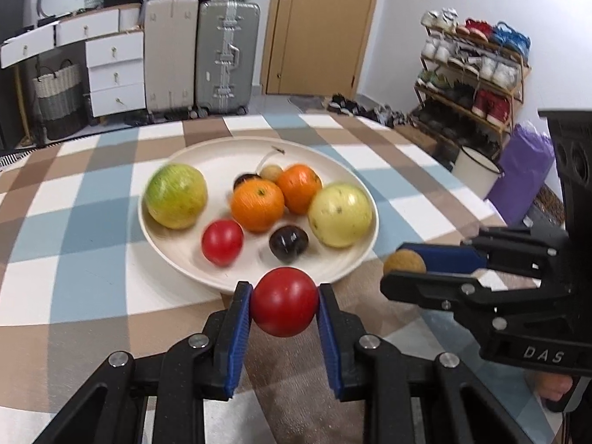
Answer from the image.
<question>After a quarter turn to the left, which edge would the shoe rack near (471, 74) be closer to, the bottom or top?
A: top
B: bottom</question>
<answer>A</answer>
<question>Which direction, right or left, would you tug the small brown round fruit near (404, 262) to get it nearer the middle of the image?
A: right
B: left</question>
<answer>B</answer>
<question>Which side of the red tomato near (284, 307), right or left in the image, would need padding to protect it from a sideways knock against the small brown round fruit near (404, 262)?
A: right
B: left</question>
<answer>A</answer>
